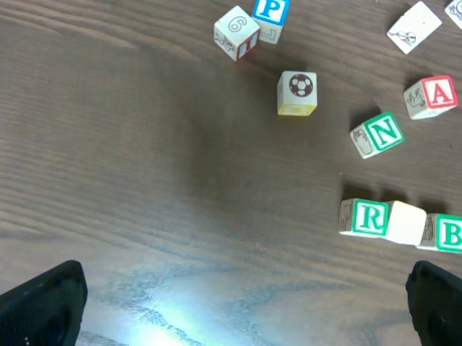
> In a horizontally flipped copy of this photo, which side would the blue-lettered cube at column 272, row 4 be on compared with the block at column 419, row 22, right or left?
right
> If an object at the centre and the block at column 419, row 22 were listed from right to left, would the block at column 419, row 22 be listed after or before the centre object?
before
